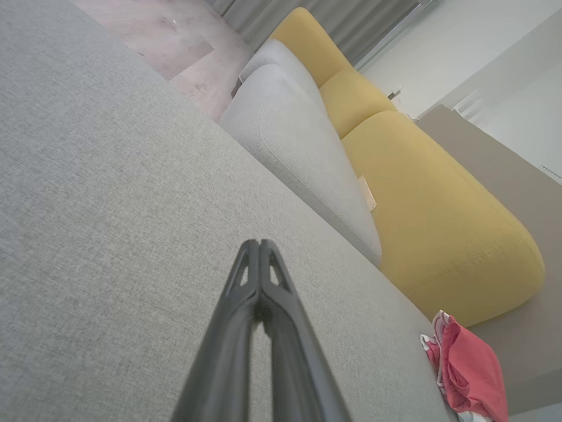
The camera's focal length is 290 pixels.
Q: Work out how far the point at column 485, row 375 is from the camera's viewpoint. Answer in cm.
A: ~47.5 centimetres
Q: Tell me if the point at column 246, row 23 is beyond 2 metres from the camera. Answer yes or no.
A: yes
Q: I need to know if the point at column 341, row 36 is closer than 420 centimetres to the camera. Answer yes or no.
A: yes
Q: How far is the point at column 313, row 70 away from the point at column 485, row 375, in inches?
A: ~106.9 inches
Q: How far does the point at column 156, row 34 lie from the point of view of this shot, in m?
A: ~1.464 metres
